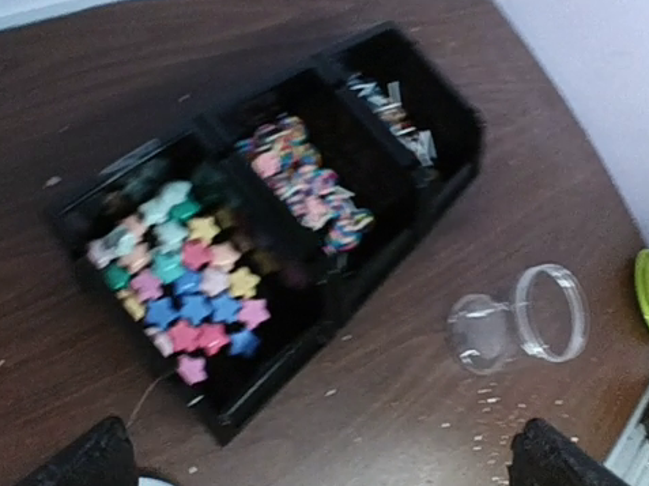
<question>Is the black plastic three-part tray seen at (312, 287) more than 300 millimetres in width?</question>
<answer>No</answer>
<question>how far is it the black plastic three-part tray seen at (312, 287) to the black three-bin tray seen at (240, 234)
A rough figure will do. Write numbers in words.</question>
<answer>Seventy millimetres</answer>
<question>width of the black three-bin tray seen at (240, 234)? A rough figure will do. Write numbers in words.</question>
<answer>One hundred seventy-nine millimetres</answer>
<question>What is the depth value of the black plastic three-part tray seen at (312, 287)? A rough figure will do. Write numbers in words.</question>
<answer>Three hundred millimetres</answer>
